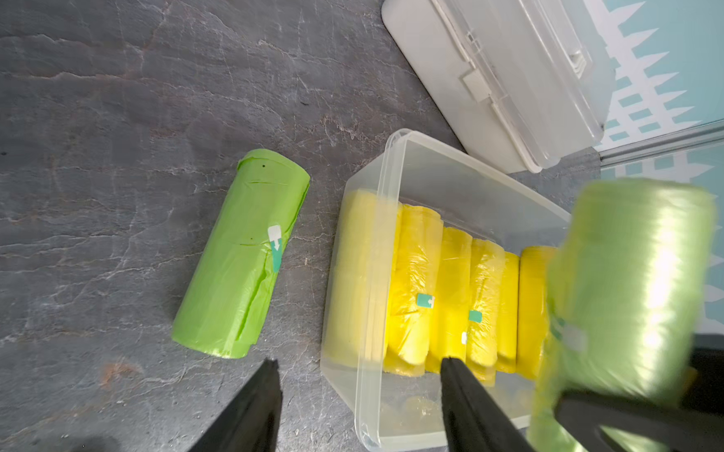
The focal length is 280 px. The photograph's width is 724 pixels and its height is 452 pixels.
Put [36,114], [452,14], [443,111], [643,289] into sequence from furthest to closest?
[443,111] > [452,14] > [36,114] > [643,289]

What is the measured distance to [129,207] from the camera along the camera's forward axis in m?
0.177

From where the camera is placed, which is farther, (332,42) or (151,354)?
(332,42)

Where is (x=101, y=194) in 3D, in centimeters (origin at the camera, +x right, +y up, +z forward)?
(-16.4, 1.8, 17.0)

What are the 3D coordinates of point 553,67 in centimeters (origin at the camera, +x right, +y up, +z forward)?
(18.1, 14.1, 26.3)

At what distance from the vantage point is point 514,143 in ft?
1.054

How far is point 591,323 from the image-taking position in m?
0.125

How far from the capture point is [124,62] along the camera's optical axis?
0.598 feet

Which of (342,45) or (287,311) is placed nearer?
(287,311)

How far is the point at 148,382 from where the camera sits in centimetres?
17.4

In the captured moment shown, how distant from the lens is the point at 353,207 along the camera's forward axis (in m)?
0.226

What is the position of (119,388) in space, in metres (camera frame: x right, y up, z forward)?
(-0.148, -0.093, 0.167)

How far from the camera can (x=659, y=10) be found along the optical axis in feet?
1.289

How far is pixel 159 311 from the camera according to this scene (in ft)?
0.593

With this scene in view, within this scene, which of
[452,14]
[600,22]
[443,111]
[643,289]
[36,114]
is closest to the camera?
[643,289]

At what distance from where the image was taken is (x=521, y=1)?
0.242 metres

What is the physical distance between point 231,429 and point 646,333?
15.4 centimetres

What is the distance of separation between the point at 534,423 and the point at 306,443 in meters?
0.170

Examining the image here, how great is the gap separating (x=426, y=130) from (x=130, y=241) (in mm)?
306

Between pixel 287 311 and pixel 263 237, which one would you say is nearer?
pixel 263 237

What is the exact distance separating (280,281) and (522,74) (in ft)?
0.973

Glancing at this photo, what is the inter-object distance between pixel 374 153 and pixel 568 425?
24.2cm

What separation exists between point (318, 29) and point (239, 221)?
0.675 feet
